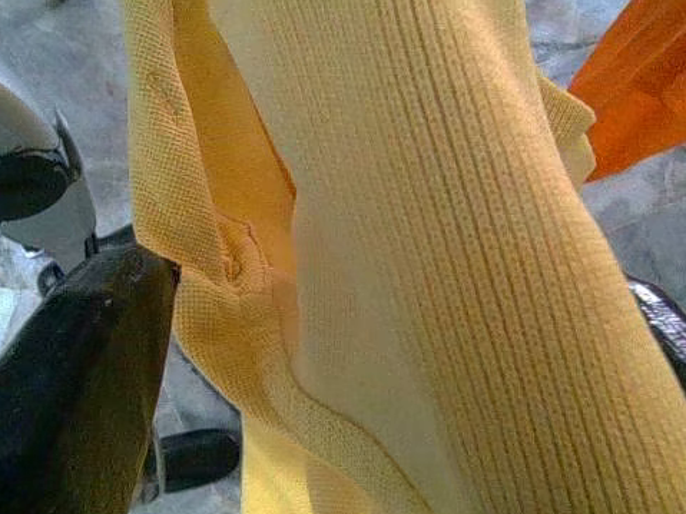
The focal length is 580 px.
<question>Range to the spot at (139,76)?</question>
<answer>roughly 9.5 centimeters</answer>
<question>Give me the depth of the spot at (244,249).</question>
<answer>roughly 10.8 centimeters</answer>
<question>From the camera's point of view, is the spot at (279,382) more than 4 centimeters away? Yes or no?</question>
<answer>yes</answer>
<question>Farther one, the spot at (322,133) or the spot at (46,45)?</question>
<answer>the spot at (46,45)</answer>
